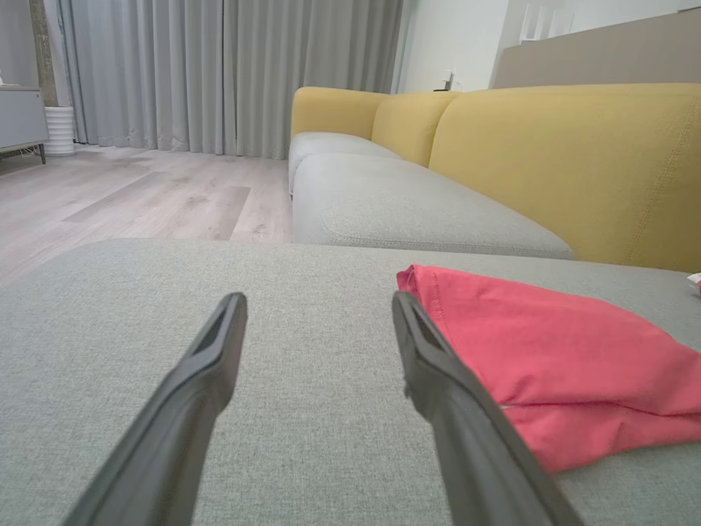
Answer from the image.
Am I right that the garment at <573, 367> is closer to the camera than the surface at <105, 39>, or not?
yes
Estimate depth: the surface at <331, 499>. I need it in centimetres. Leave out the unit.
17.8
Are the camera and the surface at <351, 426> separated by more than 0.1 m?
yes
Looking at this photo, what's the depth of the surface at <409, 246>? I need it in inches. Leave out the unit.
27.3
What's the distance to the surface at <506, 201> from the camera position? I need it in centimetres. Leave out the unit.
110.5
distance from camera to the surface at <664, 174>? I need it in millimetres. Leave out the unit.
691
